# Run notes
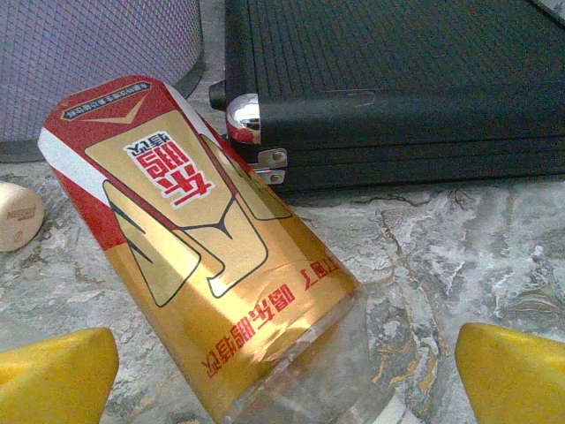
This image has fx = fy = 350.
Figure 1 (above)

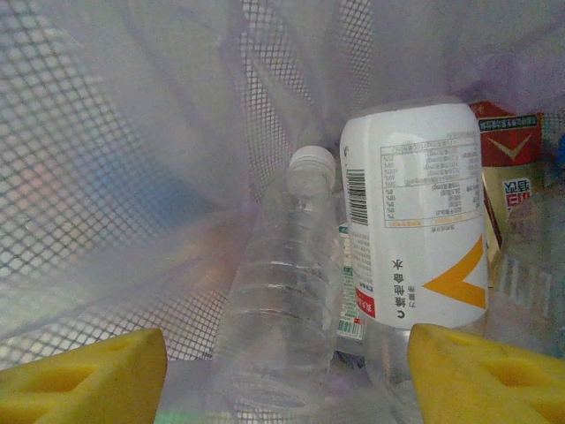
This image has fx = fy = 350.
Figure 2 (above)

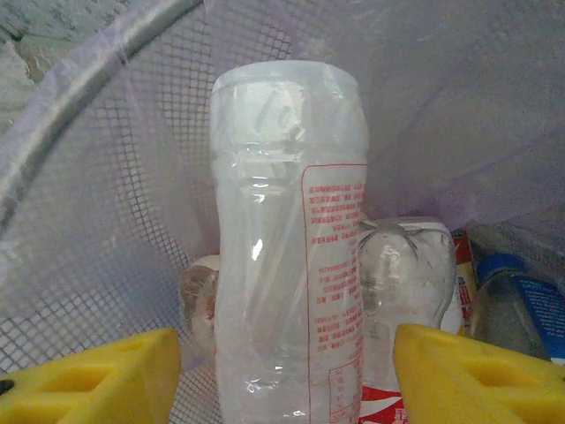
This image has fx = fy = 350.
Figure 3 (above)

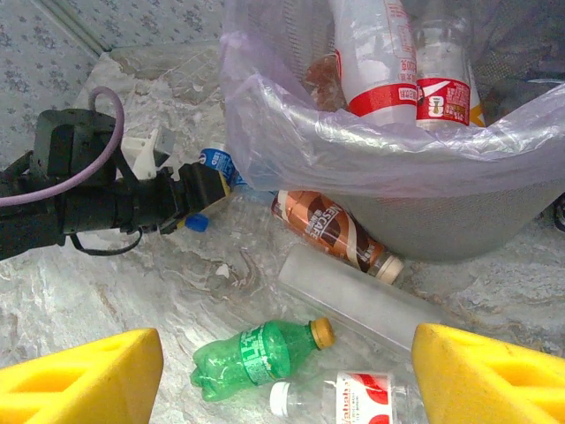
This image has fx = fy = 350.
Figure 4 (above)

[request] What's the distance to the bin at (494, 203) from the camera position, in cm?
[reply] 22.2 cm
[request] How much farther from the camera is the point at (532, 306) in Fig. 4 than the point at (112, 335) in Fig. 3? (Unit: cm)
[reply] 20.8 cm
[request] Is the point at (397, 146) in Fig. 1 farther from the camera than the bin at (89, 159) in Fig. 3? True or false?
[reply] True
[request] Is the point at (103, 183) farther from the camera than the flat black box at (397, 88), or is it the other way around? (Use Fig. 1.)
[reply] The flat black box at (397, 88)
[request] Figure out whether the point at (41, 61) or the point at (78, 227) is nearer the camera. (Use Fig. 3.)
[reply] The point at (78, 227)
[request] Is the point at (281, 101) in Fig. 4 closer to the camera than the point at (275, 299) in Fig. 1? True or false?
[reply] False
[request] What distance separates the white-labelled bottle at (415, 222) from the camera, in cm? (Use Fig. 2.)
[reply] 15.1 cm
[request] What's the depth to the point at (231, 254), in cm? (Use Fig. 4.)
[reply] 47.8 cm
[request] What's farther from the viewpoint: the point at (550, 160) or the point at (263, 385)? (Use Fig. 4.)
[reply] The point at (263, 385)
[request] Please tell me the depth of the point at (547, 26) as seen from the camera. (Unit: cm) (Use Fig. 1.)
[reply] 20.2 cm
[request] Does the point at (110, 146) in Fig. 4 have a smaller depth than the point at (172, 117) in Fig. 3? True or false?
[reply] False
